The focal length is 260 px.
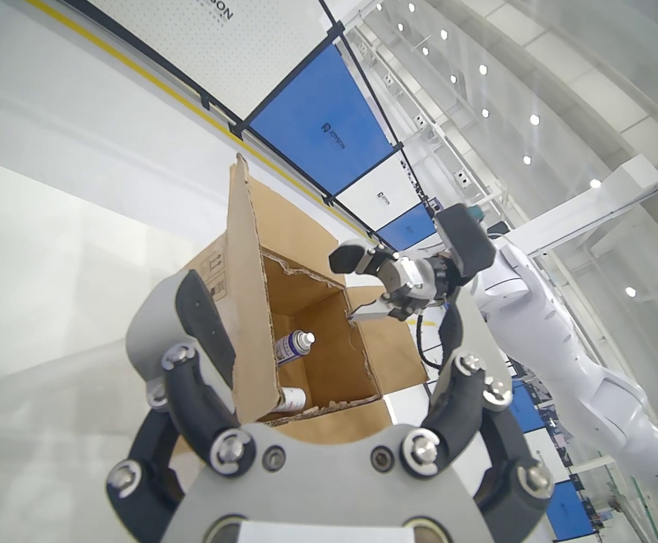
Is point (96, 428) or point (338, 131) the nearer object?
point (96, 428)

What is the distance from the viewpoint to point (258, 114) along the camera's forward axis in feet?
6.945

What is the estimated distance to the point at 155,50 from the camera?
60.79 inches

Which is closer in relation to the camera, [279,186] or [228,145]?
[228,145]

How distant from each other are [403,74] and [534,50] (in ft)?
9.778

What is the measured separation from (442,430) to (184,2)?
2260 mm

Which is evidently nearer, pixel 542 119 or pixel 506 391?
pixel 506 391

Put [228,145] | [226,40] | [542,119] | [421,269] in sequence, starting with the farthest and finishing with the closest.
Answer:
[542,119]
[228,145]
[226,40]
[421,269]

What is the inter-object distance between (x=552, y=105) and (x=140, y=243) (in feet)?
22.727

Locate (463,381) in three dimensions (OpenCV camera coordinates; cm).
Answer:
(4.0, 3.3, 7.5)

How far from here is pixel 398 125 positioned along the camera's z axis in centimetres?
639.8

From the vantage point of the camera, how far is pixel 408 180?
3.424 m

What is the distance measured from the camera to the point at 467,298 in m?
0.109

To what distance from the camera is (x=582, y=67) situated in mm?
4001

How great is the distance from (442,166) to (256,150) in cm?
543.9

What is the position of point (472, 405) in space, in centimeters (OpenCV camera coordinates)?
(4.0, 3.7, 7.0)

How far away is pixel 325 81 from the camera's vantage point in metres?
2.062

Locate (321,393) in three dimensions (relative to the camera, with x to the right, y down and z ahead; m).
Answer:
(-0.014, 0.253, 0.526)

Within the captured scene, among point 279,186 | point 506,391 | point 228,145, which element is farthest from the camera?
point 279,186

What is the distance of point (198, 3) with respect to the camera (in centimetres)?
141.7

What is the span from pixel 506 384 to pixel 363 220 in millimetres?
3926

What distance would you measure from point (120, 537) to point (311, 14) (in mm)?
2428

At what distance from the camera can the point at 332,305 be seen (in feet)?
1.864
